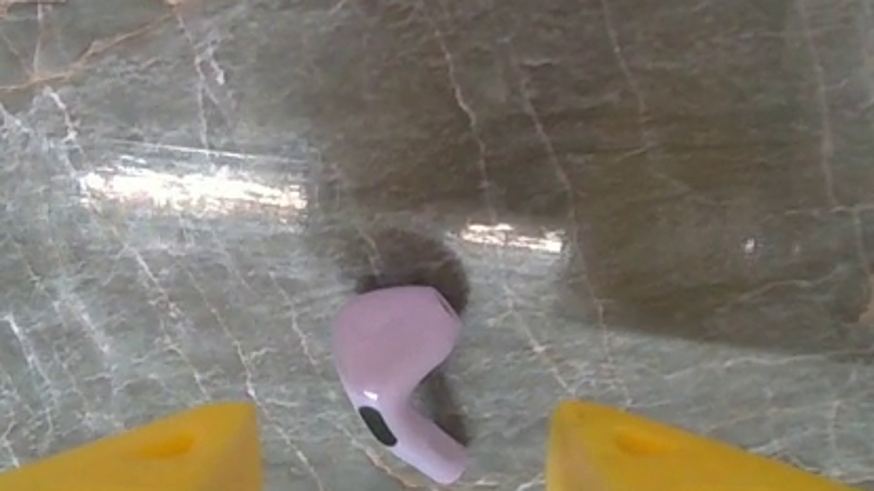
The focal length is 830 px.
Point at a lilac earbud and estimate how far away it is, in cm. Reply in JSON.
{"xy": [396, 359], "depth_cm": 10.6}
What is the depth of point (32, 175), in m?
0.117
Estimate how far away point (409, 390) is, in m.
0.108
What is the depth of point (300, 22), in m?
0.099
